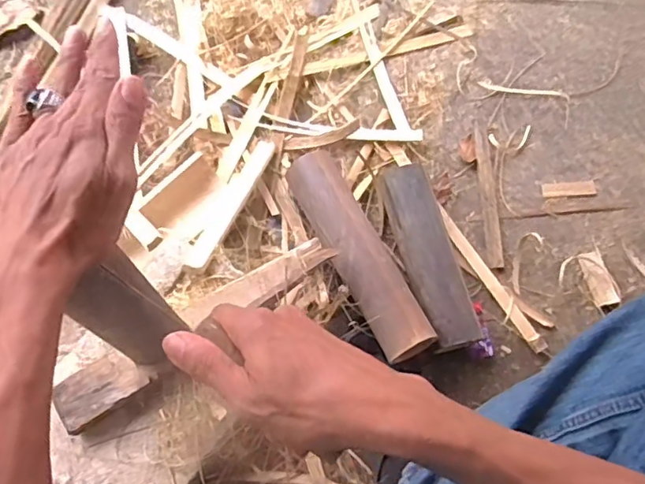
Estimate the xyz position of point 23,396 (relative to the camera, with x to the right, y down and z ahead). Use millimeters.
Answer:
(-145, 75, 273)

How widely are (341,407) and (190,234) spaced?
17.06 inches

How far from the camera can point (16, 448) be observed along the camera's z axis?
0.856ft

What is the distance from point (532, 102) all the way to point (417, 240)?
320 mm

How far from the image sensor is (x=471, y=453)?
0.284m

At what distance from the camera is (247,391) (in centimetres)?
30.8

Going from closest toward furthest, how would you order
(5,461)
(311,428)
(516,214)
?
(5,461) → (311,428) → (516,214)

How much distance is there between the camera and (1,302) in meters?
0.291

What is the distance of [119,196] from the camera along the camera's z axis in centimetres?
33.6

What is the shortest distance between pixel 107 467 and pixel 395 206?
0.450 m

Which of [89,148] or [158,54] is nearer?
[89,148]

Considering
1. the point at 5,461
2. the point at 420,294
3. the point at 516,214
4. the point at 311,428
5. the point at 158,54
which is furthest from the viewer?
the point at 158,54

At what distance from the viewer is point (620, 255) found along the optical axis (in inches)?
29.78

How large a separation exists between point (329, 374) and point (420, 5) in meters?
0.764

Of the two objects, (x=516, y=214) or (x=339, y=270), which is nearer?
(x=339, y=270)

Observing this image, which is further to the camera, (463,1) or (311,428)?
(463,1)

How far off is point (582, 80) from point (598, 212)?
21.8cm

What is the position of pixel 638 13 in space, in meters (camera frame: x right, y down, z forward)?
(0.506, -0.366, 0.903)

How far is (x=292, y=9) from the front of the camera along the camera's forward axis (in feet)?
2.930

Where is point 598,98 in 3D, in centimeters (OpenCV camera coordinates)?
(41.8, -21.8, 85.5)

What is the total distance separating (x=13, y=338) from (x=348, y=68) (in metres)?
0.689

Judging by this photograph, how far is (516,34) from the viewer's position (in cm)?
89.3

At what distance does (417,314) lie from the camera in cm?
65.6
